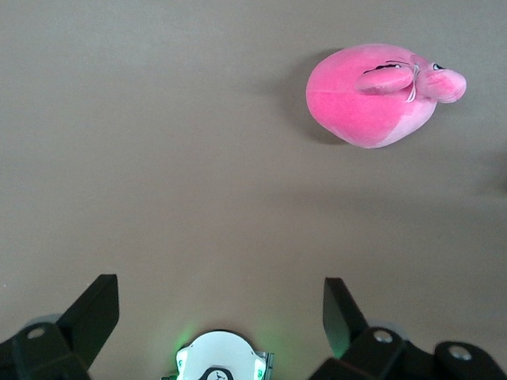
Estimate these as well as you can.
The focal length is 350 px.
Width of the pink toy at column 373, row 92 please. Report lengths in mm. Close to 171 mm.
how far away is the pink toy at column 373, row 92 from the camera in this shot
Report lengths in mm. Approximately 429 mm.
